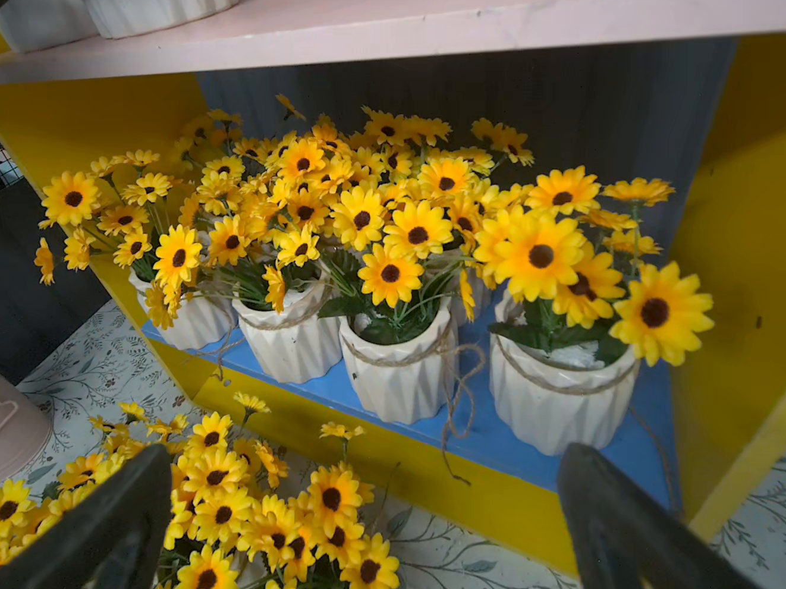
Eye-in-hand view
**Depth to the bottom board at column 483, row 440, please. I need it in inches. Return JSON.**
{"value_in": 11.7}

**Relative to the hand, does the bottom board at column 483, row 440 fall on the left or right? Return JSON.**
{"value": "right"}

